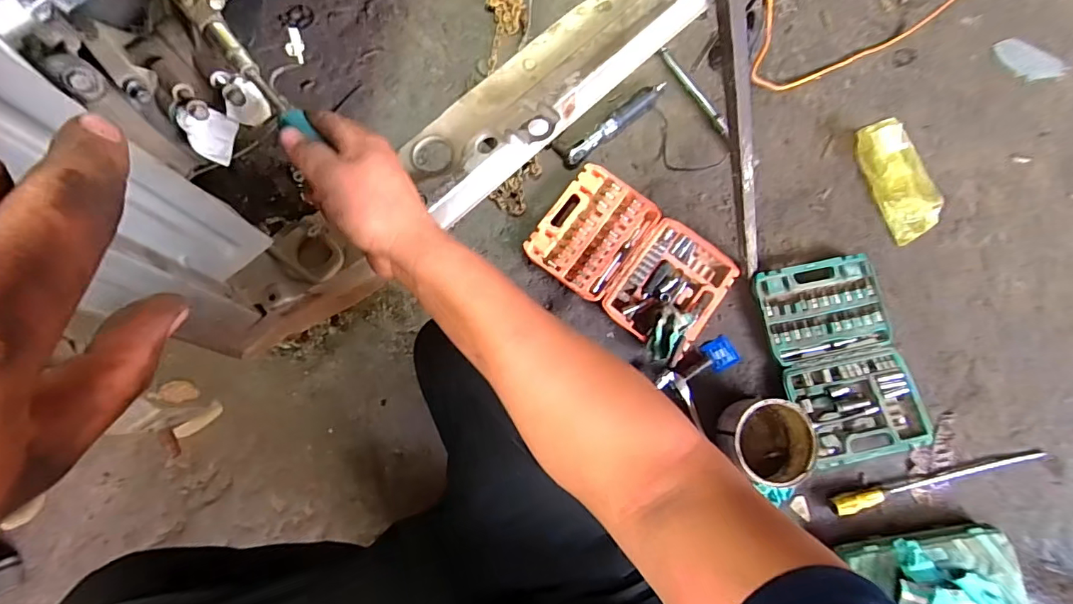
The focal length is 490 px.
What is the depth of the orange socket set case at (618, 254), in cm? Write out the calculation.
Edge pixels: (552, 204), (710, 319)
Real span ≈ 40.3 cm
Span in the image = √((710 - 552)² + (319 - 204)²) = 195 px
Depth = focal length · real span / span in the image = 490 · 40.3 / 195 = 101.3 cm
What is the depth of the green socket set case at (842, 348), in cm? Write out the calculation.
Edge pixels: (804, 264), (876, 458)
Real span ≈ 41.7 cm
Span in the image = √((876 - 804)² + (458 - 264)²) = 207 px
Depth = focal length · real span / span in the image = 490 · 41.7 / 207 = 98.7 cm
